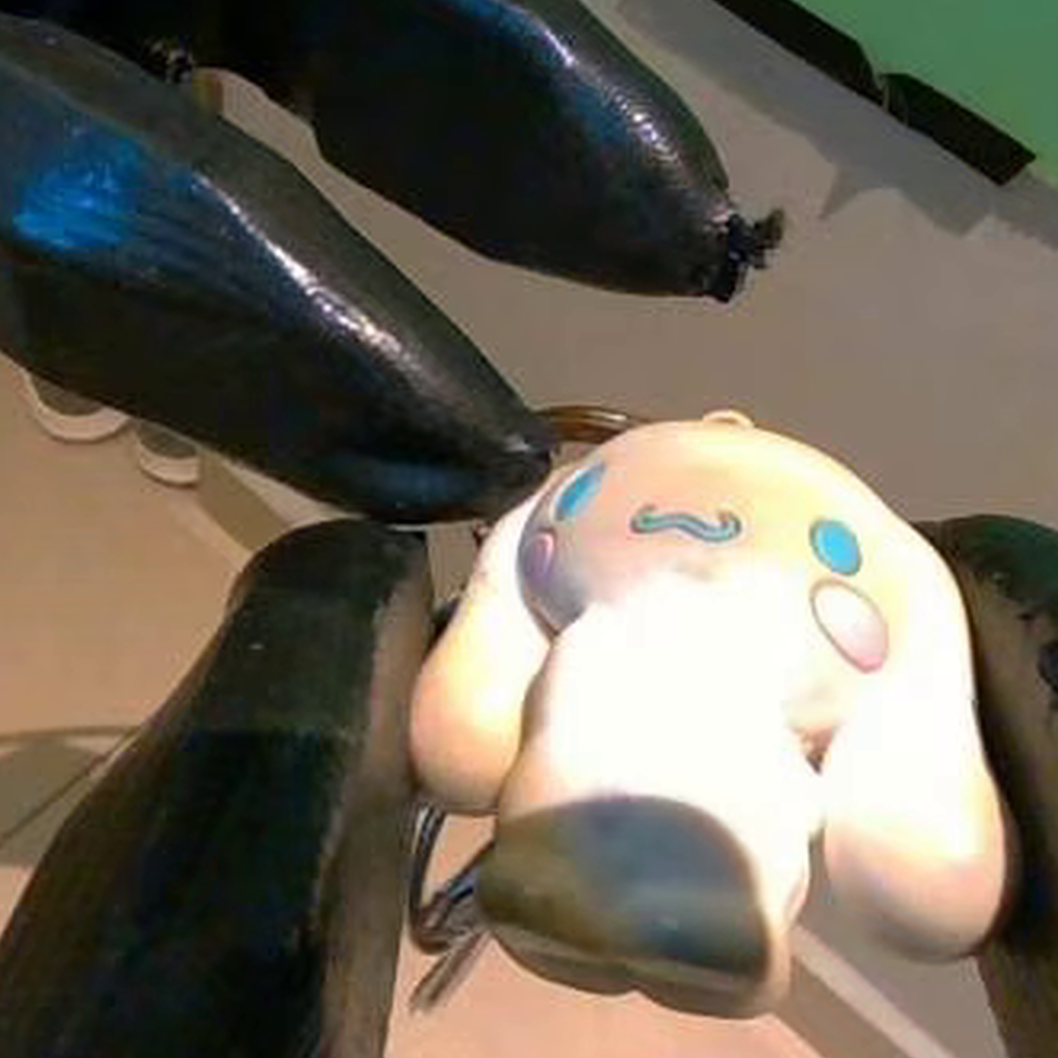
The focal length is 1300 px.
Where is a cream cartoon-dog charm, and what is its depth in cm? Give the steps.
Position in the image: (698, 666)
Edge pixels: (426, 795), (968, 644)
Size in pixels = √((968 − 426)² + (795 − 644)²) = 563 px
True size ≈ 3.6 cm
Depth = focal length × true size ÷ size in pixels = 1300 × 3.6 ÷ 563 = 8.3 cm
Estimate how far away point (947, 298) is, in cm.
48.5
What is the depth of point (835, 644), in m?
0.079
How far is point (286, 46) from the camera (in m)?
0.149
